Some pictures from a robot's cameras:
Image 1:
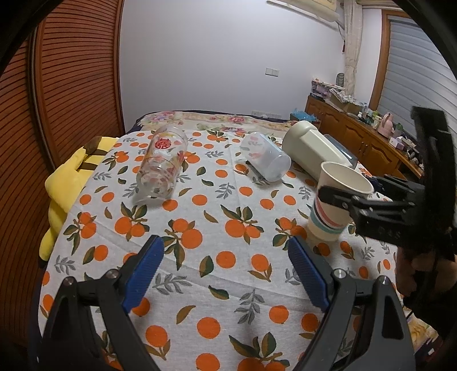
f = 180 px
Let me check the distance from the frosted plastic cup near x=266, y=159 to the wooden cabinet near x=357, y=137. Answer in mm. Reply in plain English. 1630 mm
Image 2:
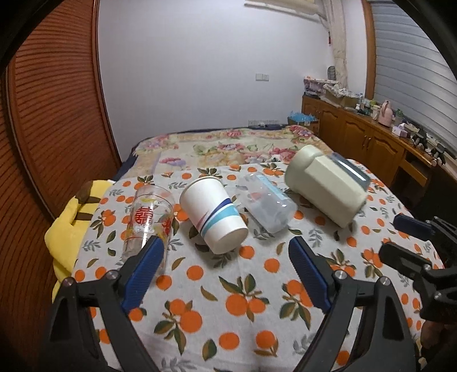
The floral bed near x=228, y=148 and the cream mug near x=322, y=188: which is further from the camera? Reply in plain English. The floral bed sits farther back.
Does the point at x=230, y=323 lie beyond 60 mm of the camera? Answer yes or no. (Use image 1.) Yes.
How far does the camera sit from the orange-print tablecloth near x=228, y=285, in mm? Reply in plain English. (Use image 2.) That's 183 mm.
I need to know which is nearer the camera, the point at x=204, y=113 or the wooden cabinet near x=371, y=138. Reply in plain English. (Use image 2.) Should be the wooden cabinet near x=371, y=138.
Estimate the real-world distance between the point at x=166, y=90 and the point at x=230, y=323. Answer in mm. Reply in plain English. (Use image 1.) About 2235 mm, straight-line.
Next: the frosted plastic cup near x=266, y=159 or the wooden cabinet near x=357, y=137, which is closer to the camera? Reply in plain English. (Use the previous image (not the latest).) The frosted plastic cup sits closer.
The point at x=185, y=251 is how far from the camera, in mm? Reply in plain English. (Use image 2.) Maybe 222 mm.
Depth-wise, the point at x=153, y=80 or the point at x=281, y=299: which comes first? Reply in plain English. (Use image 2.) The point at x=281, y=299 is the nearer one.
